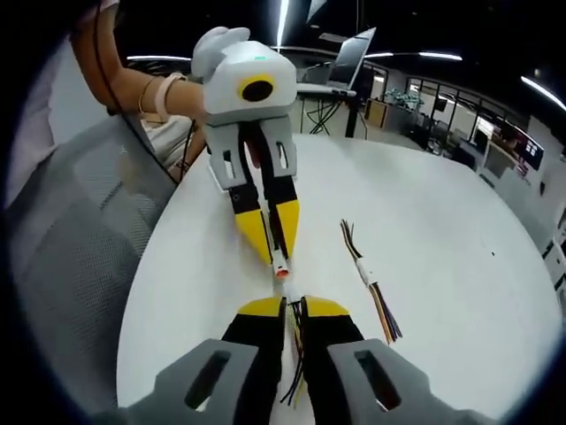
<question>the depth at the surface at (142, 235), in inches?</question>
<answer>8.0 inches</answer>
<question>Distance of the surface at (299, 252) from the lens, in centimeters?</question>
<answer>20.1 centimeters</answer>
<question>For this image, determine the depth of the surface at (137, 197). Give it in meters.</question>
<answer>0.206 meters</answer>
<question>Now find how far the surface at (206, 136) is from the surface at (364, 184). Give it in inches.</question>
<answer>11.0 inches</answer>
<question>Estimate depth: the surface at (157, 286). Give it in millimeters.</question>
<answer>149 millimeters</answer>
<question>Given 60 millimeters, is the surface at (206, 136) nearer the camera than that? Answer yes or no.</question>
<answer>no</answer>
